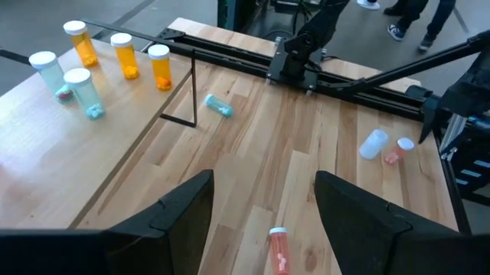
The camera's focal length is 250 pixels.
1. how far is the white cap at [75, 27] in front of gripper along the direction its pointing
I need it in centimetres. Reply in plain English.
Along the gripper's pointing direction, the white cap at [75, 27] lies ahead of the fingertips by 27.0 centimetres.
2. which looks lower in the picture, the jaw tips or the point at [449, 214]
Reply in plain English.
In the picture, the point at [449, 214] appears lower than the jaw tips.
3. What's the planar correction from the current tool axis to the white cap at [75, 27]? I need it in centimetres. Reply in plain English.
The in-plane displacement from the gripper axis to the white cap at [75, 27] amounts to 24.5 centimetres to the left and 8.6 centimetres up.
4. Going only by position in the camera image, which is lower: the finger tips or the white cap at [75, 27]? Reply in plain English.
In the camera image, the finger tips appear lower than the white cap at [75, 27].
